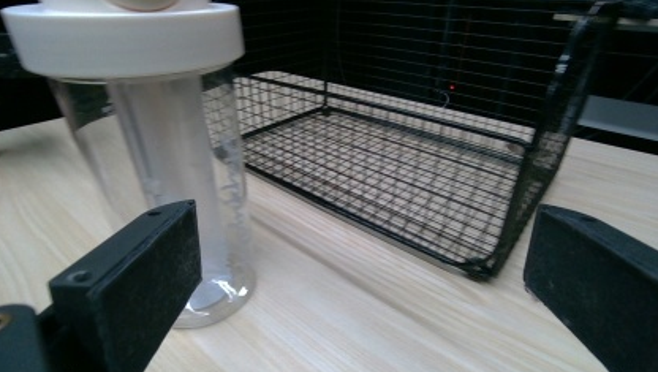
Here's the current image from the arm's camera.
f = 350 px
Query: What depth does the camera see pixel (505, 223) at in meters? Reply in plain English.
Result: The depth is 0.202 m.
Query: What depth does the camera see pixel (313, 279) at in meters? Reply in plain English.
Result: The depth is 0.236 m.
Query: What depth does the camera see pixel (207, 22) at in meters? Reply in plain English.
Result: The depth is 0.128 m.
